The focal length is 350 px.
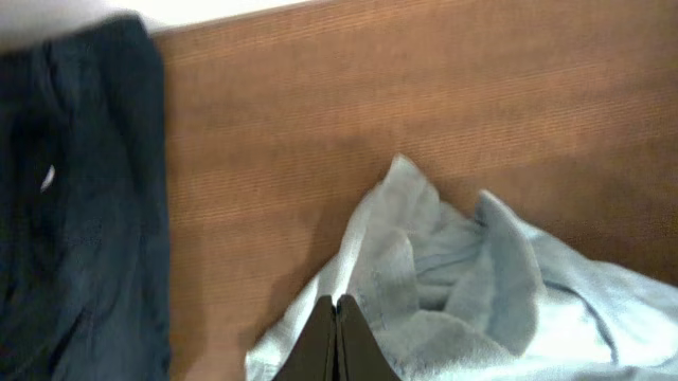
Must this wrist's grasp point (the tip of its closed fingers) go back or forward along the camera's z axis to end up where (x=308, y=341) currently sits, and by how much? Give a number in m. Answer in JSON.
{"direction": "back", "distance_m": 0.028}

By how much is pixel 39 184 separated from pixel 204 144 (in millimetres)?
95

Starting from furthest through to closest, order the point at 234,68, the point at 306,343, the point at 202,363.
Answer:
the point at 234,68 → the point at 202,363 → the point at 306,343

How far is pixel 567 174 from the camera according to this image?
23.2cm

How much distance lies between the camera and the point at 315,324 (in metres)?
0.07

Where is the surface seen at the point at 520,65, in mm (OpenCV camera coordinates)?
(127, -89, 241)

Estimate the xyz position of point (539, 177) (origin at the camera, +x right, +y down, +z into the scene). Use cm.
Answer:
(13.5, -0.9, 23.2)

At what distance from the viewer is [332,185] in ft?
0.78

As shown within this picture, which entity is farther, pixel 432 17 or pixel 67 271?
pixel 432 17

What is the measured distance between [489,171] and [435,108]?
5.7cm

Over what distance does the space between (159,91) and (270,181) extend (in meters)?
0.10

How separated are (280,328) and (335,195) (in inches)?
3.76

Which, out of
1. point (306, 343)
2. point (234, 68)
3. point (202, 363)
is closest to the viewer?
point (306, 343)

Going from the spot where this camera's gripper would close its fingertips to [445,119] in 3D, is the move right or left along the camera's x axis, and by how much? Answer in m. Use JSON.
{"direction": "right", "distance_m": 0.074}

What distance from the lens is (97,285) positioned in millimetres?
193

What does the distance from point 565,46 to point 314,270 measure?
236mm

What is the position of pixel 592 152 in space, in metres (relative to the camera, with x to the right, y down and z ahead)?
(0.172, -0.026, 0.232)

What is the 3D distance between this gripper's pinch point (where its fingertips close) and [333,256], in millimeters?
138

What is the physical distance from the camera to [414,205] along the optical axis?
21.6cm

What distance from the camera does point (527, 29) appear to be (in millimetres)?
243

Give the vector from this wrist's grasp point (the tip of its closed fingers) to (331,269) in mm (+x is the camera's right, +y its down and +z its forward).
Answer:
(-5, 17, 128)

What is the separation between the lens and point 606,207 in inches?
8.98

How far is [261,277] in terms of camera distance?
0.765ft

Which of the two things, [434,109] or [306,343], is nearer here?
[306,343]

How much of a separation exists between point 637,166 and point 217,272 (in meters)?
0.29

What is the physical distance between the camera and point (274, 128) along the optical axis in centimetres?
24.4

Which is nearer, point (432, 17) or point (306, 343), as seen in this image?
point (306, 343)
